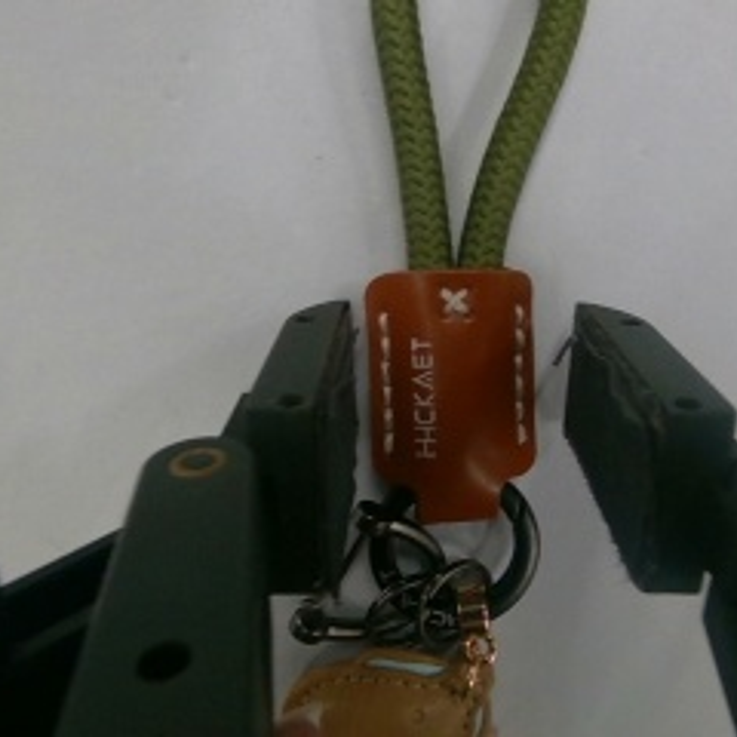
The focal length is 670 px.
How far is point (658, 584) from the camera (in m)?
0.075
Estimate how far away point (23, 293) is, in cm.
10.1
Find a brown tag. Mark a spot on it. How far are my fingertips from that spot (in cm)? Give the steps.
Where the fingertips would meet: at (450, 340), depth ≈ 10.8 cm
Brown tag: at (449, 320), depth ≈ 8.9 cm
Forward = object depth − fingertip depth = 8.9 − 10.8 = -1.9 cm
Right of the fingertips ≈ -0.1 cm
Down from the fingertips ≈ -0.2 cm
Total distance = √(forward² + right² + down²) = √((-1.9)² + (-0.1)² + (-0.2)²) = 1.9 cm
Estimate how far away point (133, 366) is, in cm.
10.5
